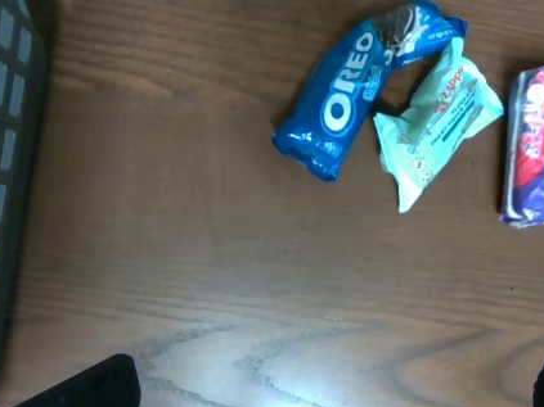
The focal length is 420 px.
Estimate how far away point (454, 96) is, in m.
0.314
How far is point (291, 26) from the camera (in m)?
0.343
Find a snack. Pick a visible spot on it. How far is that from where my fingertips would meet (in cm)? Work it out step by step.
Where the fingertips would meet: pixel (331, 379), depth ≈ 9.5 cm
Snack: pixel (455, 107), depth ≈ 31.6 cm
Ahead = object depth - fingertip depth = 31.6 - 9.5 = 22.1 cm
Right of the fingertips ≈ 9.2 cm
Down from the fingertips ≈ -12.8 cm
Distance = √(ahead² + right² + down²) = √(22.1² + 9.2² + (-12.8)²) = 27.1 cm
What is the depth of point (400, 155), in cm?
31.9
